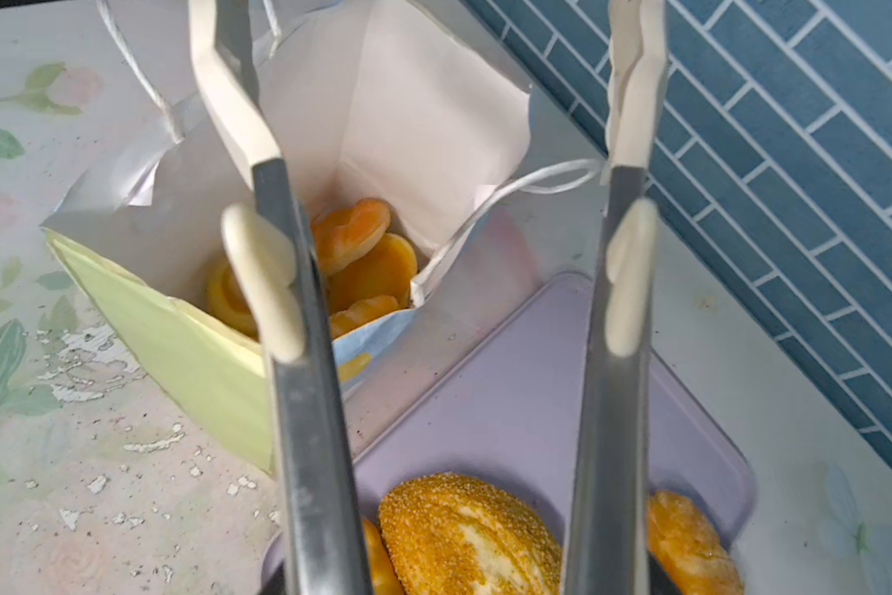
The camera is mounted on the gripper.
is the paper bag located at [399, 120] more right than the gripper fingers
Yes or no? No
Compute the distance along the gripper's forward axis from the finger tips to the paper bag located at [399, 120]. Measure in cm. 32
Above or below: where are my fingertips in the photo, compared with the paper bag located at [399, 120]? Below
